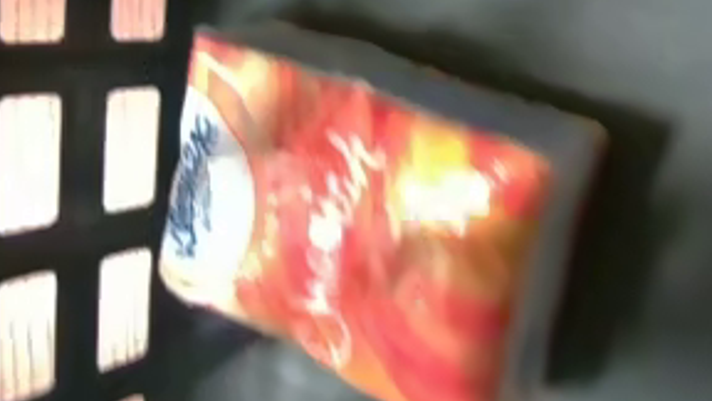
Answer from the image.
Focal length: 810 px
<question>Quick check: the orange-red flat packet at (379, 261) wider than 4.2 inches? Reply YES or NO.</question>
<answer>NO</answer>
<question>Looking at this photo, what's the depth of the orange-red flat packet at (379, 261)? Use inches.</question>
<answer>5.1 inches</answer>
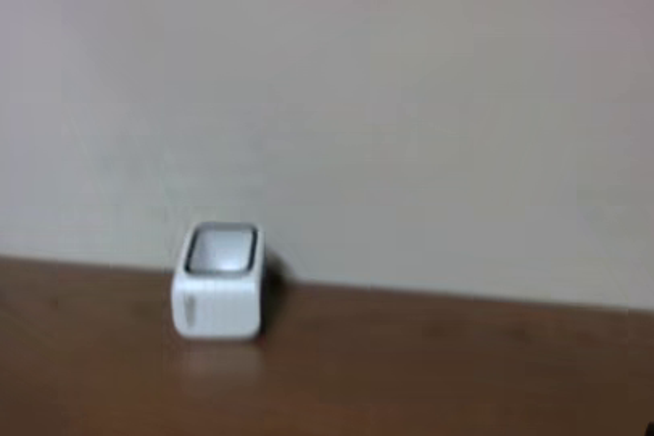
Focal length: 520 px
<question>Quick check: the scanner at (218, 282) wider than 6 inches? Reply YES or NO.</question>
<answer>NO</answer>
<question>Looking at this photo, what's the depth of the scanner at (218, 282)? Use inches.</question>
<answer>20.6 inches</answer>
